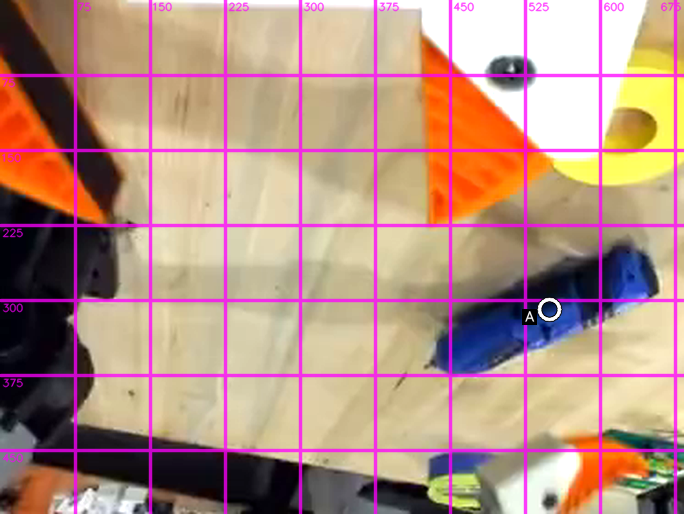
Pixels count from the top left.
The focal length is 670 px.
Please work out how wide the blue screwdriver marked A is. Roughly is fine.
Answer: 49 millimeters
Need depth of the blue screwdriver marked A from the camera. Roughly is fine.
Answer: 497 millimeters
